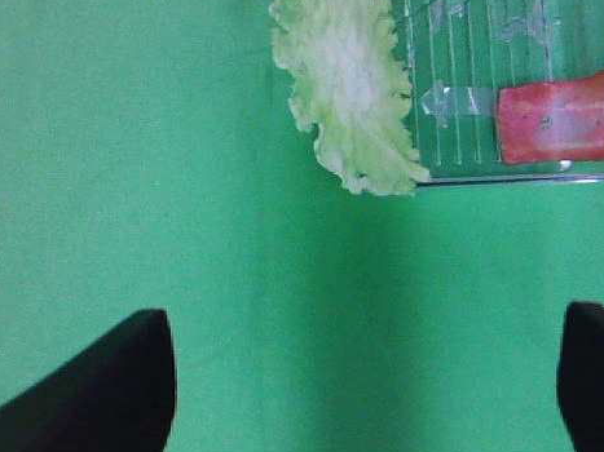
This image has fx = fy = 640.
Q: Do the fingers need to come up or go down in the wrist cam's view to aim at the lettuce?
A: up
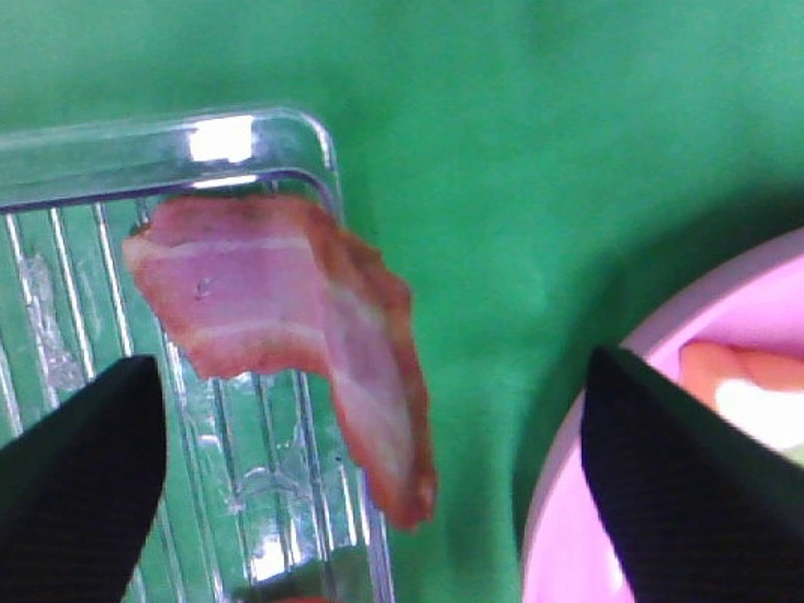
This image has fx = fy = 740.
Q: Do the fingers need to come up or go down in the wrist cam's view to aim at the tray near <275, 521>?
A: down
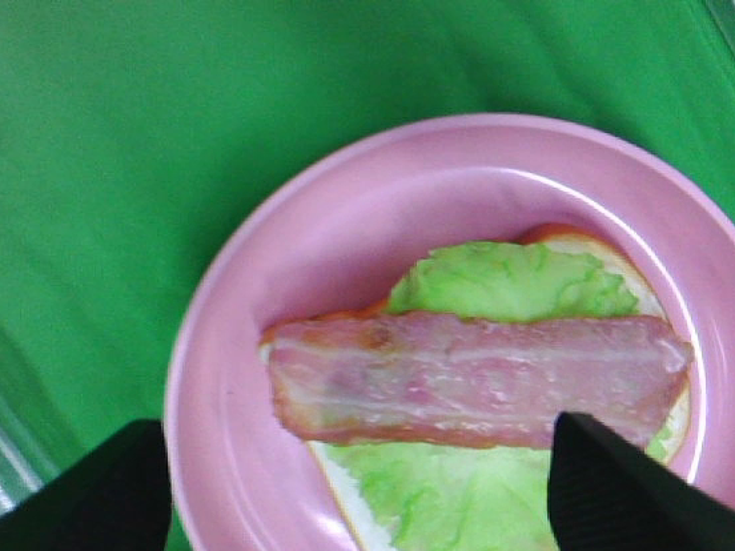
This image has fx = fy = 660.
Q: Do the fingers need to come up or go down in the wrist cam's view to aim at the lettuce near <464, 509>?
A: down
